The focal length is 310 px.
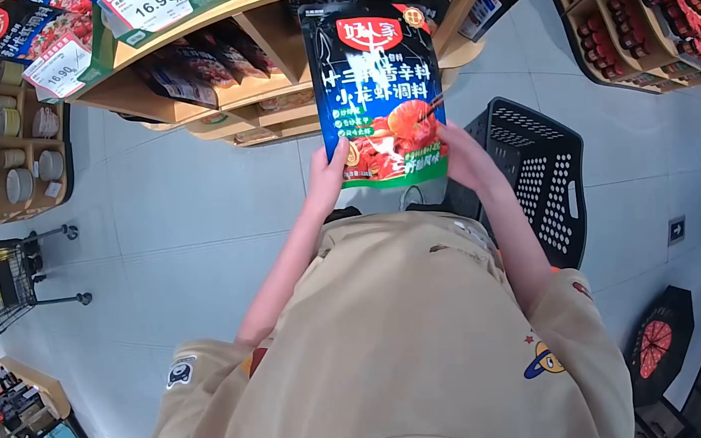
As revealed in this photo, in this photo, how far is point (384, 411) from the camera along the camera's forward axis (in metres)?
0.158

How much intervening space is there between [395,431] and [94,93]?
0.652 m

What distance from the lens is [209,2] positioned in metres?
0.286

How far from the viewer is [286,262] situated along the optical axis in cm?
38.7

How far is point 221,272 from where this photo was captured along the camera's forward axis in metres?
1.564

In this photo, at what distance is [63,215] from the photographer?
1617 millimetres

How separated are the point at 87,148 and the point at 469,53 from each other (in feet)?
7.795

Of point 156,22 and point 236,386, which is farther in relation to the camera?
point 156,22

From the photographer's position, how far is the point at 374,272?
1.038 feet

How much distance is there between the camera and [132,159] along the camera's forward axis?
1.513 meters

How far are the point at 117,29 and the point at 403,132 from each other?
16.30 inches

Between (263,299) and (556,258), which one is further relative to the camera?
(556,258)

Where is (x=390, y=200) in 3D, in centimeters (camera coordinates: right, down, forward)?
(17.9, -8.1, 137.5)

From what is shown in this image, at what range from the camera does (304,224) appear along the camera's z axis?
1.275ft

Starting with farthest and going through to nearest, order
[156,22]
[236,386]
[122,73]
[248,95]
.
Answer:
[248,95]
[122,73]
[156,22]
[236,386]

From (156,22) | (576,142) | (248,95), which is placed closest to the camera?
(156,22)

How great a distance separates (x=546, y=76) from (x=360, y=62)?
5.093 ft

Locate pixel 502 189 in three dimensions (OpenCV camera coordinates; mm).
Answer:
(211, -42, 391)

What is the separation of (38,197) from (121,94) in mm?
1867

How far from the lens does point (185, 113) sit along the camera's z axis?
700mm

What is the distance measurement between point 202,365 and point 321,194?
0.831 feet

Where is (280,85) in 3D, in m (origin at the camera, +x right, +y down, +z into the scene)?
(-0.168, -0.335, 0.707)

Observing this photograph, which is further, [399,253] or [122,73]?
[122,73]
